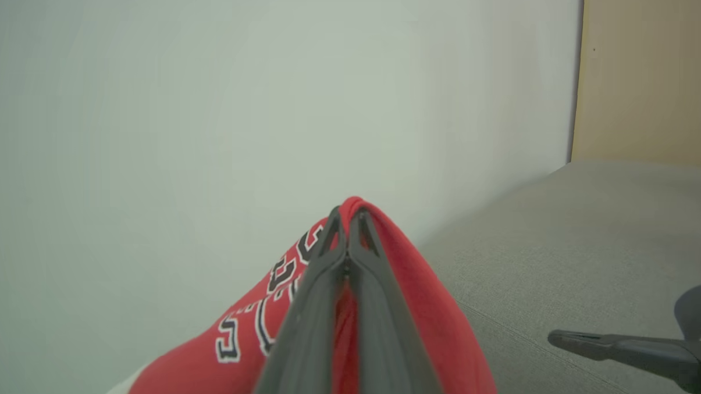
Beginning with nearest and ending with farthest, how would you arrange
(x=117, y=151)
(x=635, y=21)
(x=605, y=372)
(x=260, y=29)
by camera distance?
1. (x=605, y=372)
2. (x=117, y=151)
3. (x=260, y=29)
4. (x=635, y=21)

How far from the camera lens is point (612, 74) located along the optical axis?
40.99 inches

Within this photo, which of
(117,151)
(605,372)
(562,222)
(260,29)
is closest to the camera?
(605,372)

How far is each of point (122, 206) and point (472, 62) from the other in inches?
35.72

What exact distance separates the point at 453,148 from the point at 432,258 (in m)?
0.396

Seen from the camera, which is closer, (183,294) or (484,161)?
(183,294)

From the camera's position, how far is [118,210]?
0.421 metres

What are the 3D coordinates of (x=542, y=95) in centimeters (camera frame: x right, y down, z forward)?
(74.7, -39.7, 109.2)

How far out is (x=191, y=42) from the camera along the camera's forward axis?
43.4 centimetres

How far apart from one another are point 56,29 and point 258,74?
0.275 meters

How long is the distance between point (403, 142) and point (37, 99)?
26.57 inches

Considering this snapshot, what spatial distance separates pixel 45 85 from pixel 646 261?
3.169 ft

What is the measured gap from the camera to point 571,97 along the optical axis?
125.3 centimetres

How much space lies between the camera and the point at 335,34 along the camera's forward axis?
1.864ft

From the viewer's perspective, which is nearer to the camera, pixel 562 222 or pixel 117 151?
pixel 117 151

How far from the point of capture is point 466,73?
2.661ft

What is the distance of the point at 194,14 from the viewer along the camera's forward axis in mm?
428

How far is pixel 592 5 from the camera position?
1037 mm

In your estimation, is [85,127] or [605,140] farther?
[605,140]

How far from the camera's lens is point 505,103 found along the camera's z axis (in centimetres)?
95.3

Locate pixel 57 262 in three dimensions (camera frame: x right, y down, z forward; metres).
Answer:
(-0.436, 0.098, 0.386)

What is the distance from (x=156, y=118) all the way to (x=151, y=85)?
0.049 m

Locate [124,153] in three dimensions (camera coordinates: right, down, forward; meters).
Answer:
(-0.345, -0.067, 0.414)
